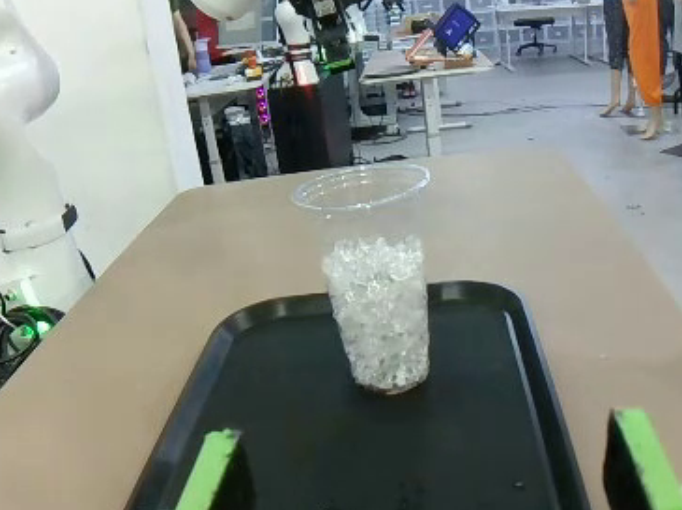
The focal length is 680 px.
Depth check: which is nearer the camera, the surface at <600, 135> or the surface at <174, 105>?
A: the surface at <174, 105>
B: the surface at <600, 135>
A
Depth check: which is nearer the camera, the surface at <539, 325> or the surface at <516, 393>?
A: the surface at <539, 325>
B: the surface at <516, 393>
B
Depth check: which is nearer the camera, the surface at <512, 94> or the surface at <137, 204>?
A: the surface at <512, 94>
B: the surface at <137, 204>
B
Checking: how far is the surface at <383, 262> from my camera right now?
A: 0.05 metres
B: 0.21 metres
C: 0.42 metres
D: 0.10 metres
C
